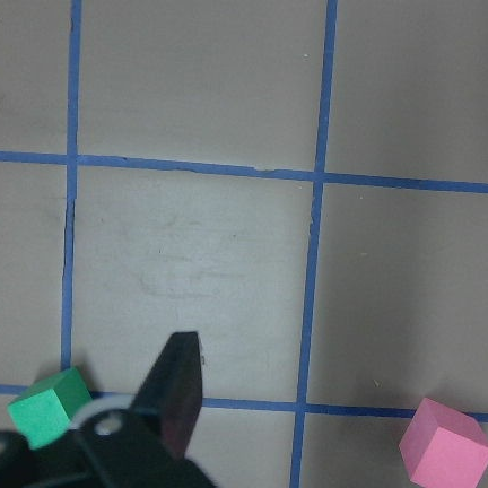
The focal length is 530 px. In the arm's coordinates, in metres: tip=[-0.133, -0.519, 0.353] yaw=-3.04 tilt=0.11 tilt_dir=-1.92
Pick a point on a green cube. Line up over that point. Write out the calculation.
Green cube: at (43, 411)
Where the gripper would land: (322, 215)
Offset right in the picture ≈ -0.258 m
Offset up in the picture ≈ -0.170 m
Picture right, in the arm's axes = (cos(yaw), sin(yaw)) = (cos(-3.04), sin(-3.04)) = (-0.995, -0.101)
Picture up, in the arm's axes = (-sin(yaw), cos(yaw)) = (0.101, -0.995)
Move = offset right × picture right + offset up × picture up = -0.258 × (-0.995, -0.101) + (-0.170) × (0.101, -0.995) = (0.240, 0.195) m
Goal = tip + move = (-0.133, -0.519) + (0.240, 0.195) = (0.107, -0.324) m
Distance to move = √(0.240² + 0.195²) = 0.309 m
Lined up before moving (within 0.02 m)? 0.309 ≥ 0.02, so no
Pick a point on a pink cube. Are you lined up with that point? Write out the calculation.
Pink cube: at (447, 453)
Where the gripper would land: (322, 215)
Offset right in the picture ≈ 0.112 m
Offset up in the picture ≈ -0.219 m
Picture right, in the arm's axes = (cos(yaw), sin(yaw)) = (cos(-3.04), sin(-3.04)) = (-0.995, -0.101)
Picture up, in the arm's axes = (-sin(yaw), cos(yaw)) = (0.101, -0.995)
Move = offset right × picture right + offset up × picture up = 0.112 × (-0.995, -0.101) + (-0.219) × (0.101, -0.995) = (-0.134, 0.207) m
Goal = tip + move = (-0.133, -0.519) + (-0.134, 0.207) = (-0.267, -0.312) m
Distance to move = √((-0.134)² + 0.207²) = 0.247 m
Lined up (within 0.02 m)? 0.247 ≥ 0.02, so no
